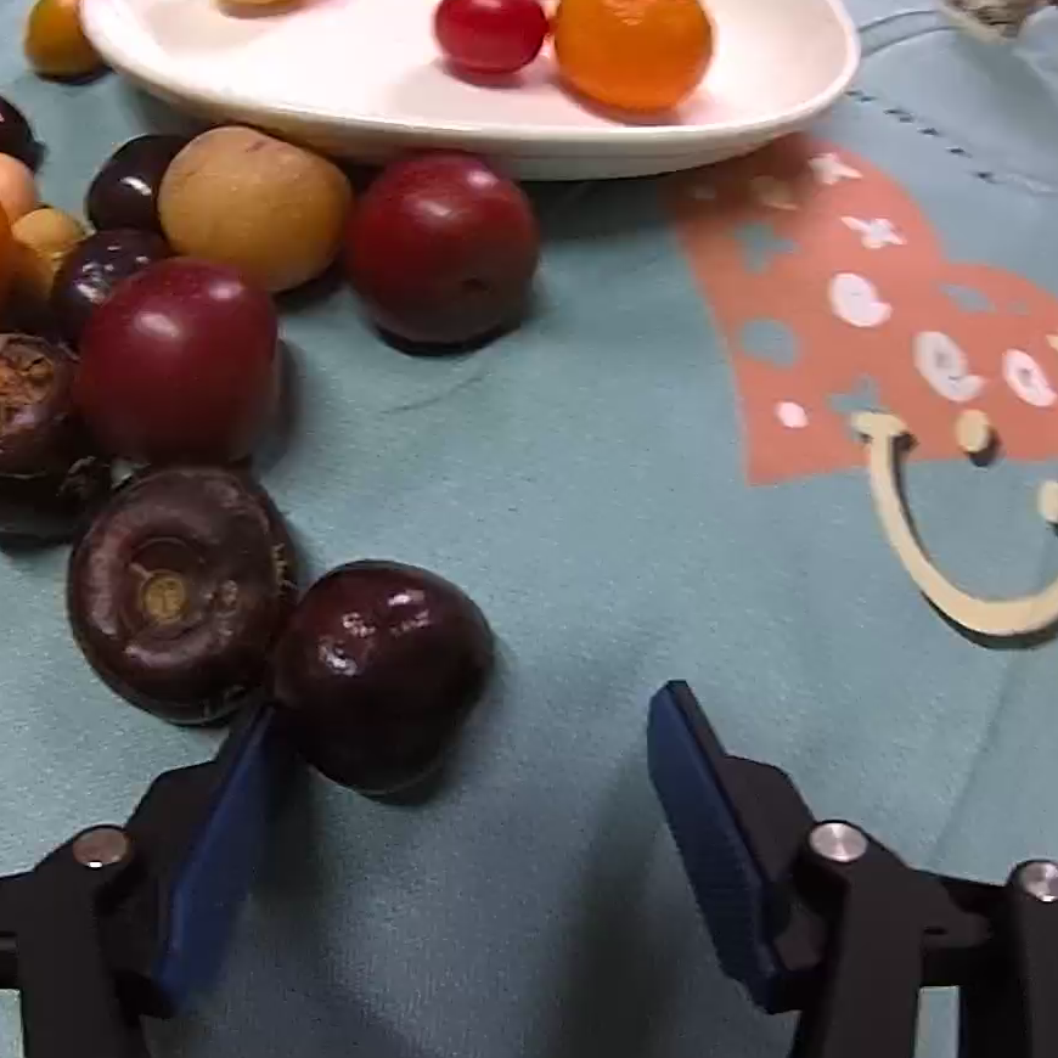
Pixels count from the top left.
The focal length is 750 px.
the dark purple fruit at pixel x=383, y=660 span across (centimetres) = 3.0
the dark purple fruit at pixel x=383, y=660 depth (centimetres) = 10.2
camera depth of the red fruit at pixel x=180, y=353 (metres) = 0.114
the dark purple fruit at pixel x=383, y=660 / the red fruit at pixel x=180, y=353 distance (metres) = 0.060
